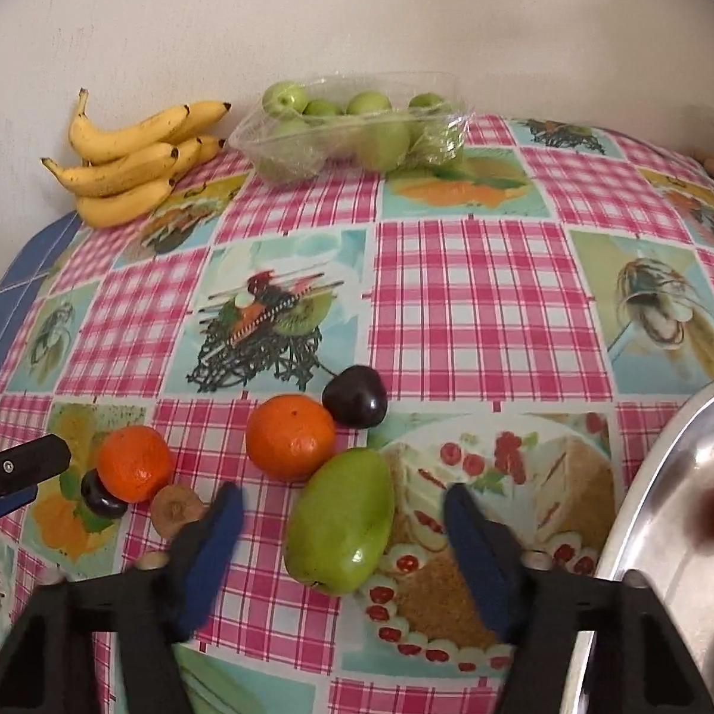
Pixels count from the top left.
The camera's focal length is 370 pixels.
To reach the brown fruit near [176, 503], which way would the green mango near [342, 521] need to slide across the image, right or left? Left
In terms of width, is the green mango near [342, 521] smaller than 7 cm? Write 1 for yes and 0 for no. 1
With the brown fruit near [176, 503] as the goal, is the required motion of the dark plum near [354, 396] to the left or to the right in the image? Left
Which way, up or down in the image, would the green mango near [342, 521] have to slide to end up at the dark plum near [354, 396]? Up
